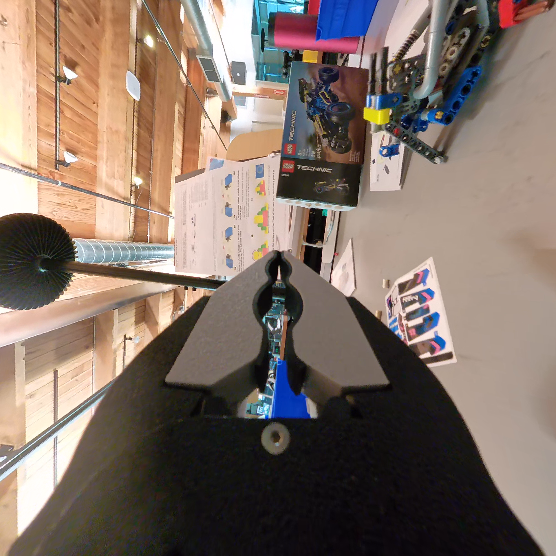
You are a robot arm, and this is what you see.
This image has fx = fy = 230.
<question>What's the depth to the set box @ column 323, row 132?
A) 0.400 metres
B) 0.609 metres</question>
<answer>A)</answer>
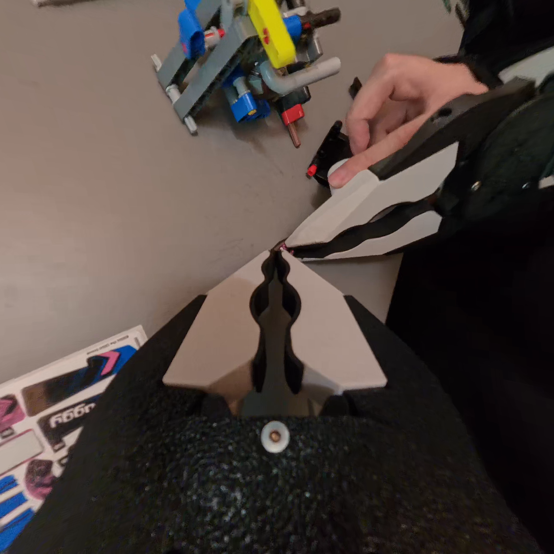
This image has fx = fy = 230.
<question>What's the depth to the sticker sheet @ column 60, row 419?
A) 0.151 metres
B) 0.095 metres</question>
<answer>B)</answer>
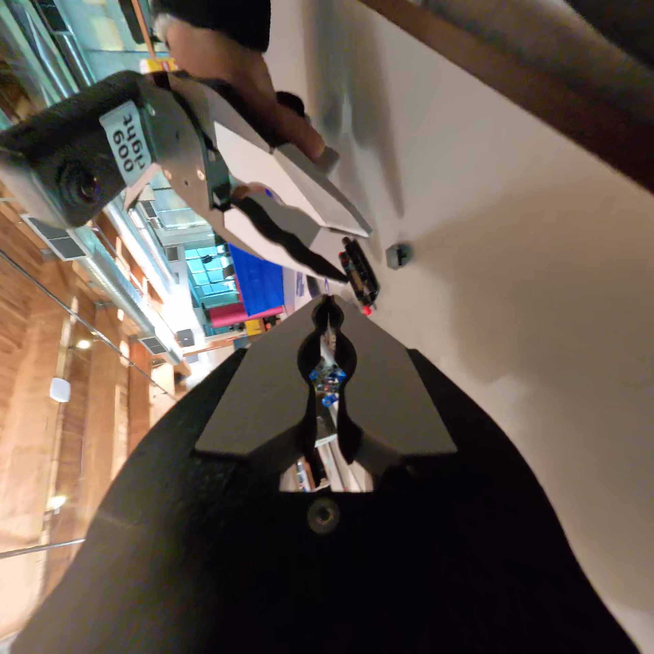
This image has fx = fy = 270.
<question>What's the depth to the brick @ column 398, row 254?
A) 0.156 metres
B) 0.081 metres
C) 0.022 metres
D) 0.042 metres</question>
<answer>A)</answer>
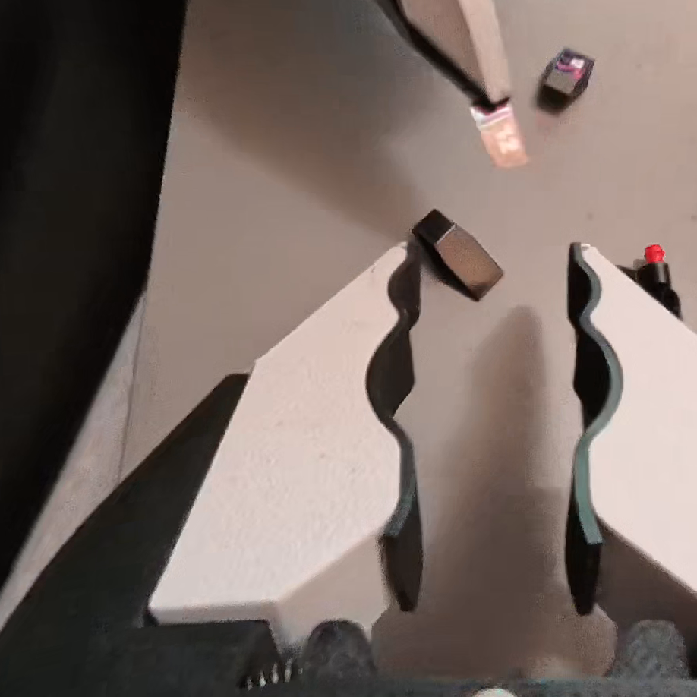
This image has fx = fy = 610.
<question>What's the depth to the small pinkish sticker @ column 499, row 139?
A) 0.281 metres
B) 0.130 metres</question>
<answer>B)</answer>
